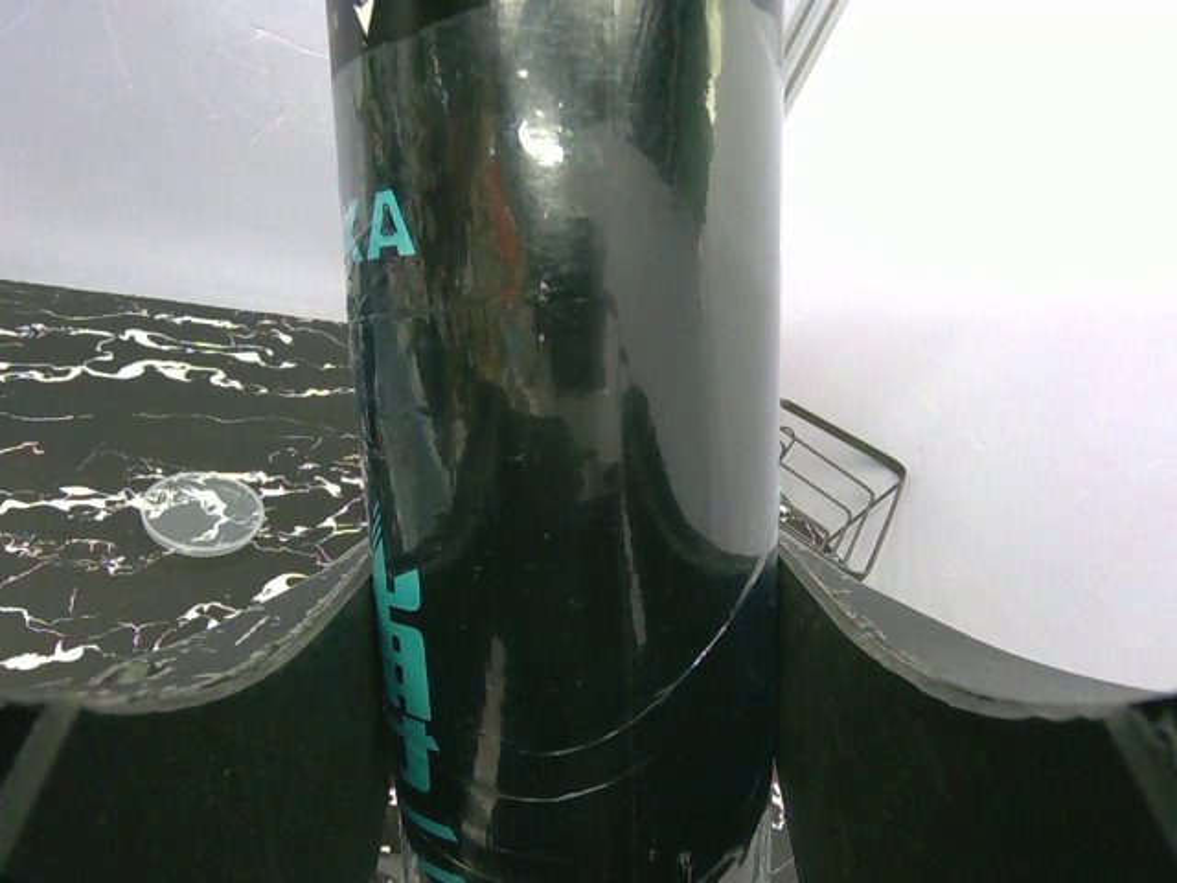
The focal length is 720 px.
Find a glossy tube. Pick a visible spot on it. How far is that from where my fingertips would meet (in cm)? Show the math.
Where the fingertips would meet: at (587, 543), depth ~ 14.9 cm
Glossy tube: at (561, 164), depth ~ 8.5 cm
Ahead = object depth - fingertip depth = 8.5 - 14.9 = -6.4 cm
Right of the fingertips ~ -0.2 cm
Down from the fingertips ~ -5.3 cm
Distance = sqrt(ahead**2 + right**2 + down**2) = sqrt((-6.4)**2 + (-0.2)**2 + (-5.3)**2) = 8.3 cm
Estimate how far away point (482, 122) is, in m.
0.084
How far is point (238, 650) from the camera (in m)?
0.082
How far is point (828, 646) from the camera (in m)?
0.100
